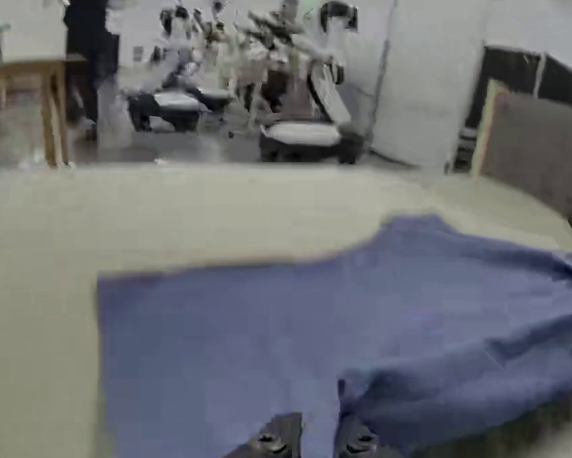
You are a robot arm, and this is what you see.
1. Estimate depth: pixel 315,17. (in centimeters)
Looks like 235.3 centimeters.
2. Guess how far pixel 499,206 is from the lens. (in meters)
About 0.974 meters.
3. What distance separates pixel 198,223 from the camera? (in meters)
It's roughly 0.645 meters from the lens.
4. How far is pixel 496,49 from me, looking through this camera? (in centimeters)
It's 383.2 centimeters away.
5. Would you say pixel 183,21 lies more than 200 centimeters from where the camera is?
yes
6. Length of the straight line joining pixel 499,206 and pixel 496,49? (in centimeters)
Approximately 402.2 centimeters.
